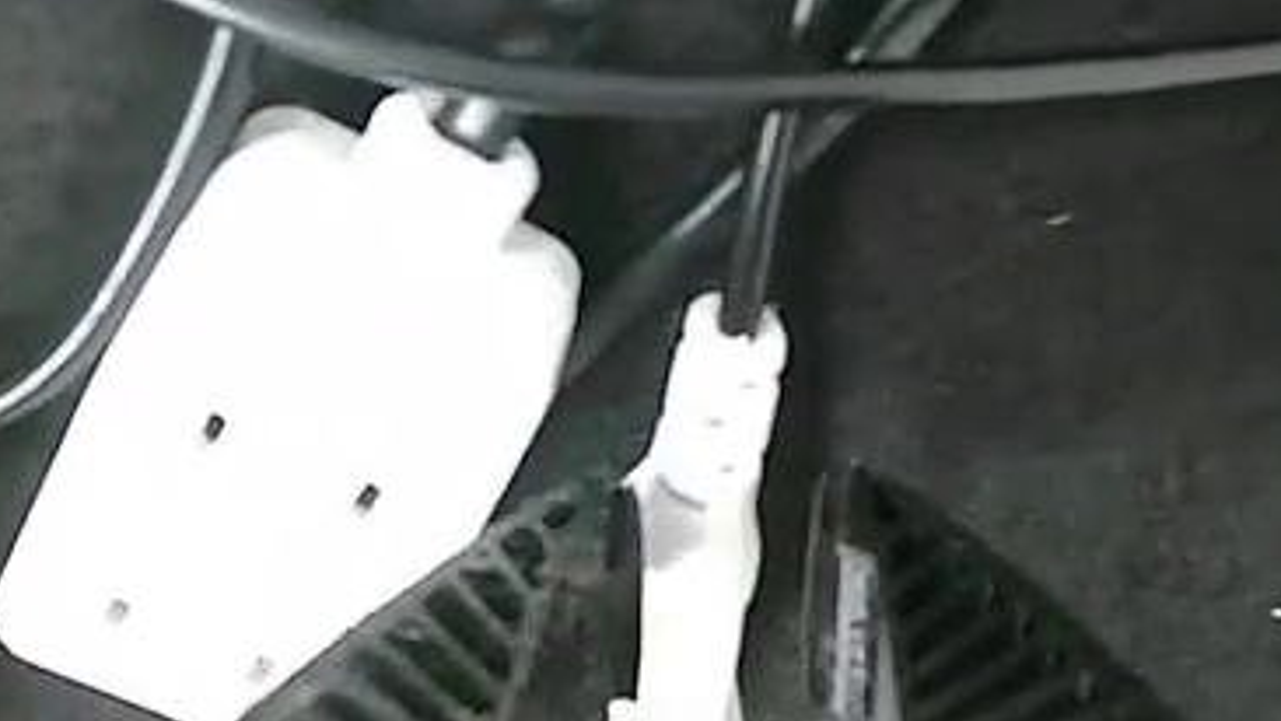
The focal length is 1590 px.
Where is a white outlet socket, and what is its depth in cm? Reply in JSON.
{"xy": [295, 404], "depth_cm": 11.5}
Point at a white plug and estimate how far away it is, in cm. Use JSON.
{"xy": [701, 432], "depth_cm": 11.8}
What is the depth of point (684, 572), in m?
0.123
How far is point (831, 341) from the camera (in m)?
0.131
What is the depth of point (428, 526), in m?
0.122
